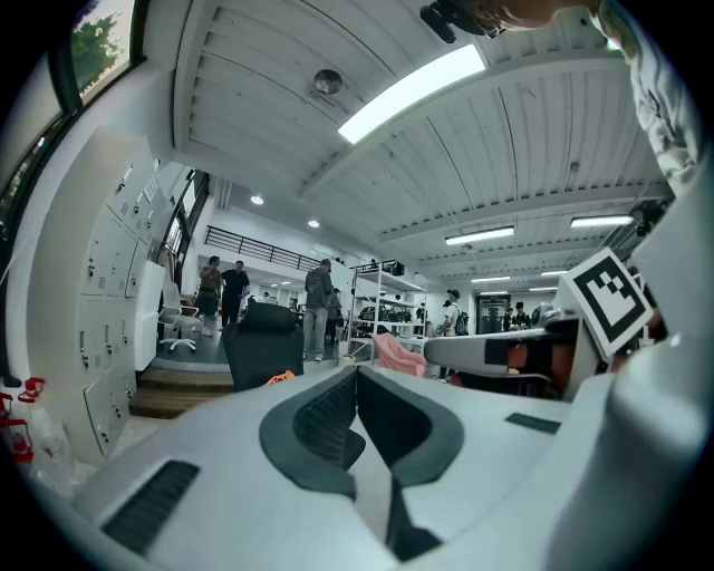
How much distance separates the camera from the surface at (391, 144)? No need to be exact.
approx. 1.5 m
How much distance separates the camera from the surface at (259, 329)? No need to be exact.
approx. 0.9 m
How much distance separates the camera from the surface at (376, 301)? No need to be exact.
approx. 2.6 m
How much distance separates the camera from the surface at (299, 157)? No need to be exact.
approx. 1.8 m
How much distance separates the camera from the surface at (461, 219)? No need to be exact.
approx. 2.4 m
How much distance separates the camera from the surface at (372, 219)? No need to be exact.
approx. 3.1 m
